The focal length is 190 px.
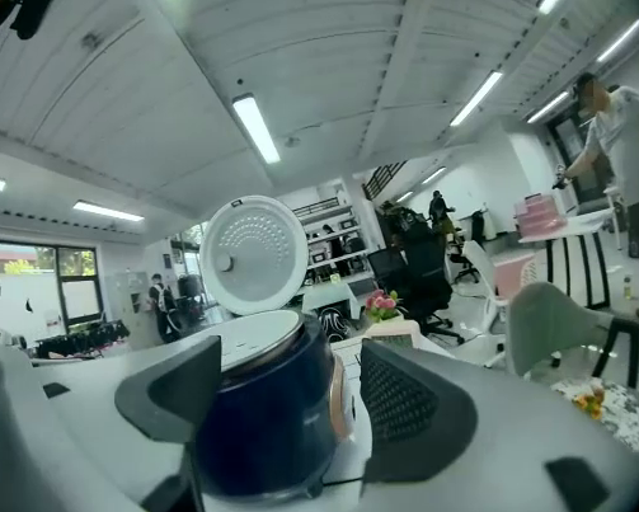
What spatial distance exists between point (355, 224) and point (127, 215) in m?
3.81

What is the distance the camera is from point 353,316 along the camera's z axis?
2529 millimetres

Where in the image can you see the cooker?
(262, 422)

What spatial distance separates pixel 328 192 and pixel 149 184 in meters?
3.58

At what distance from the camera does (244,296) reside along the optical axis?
0.39m

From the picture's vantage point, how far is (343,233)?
3406 mm

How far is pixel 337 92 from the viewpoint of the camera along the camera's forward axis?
1.89 meters

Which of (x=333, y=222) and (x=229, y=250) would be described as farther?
(x=333, y=222)

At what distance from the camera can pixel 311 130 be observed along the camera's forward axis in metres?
2.47

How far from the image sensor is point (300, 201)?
173.85 inches

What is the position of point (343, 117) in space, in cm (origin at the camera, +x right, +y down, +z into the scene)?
(40.8, -197.8, 239.3)

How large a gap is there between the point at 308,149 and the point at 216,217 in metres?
3.02

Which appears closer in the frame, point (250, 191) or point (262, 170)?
point (262, 170)

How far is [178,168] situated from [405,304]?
10.759 ft

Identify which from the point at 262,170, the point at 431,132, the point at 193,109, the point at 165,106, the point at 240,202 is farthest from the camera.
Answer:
the point at 431,132

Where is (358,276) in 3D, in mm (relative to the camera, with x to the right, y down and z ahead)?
(682, 352, 3317)

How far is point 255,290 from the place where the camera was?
38.9 centimetres

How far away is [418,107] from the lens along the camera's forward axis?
245.7cm
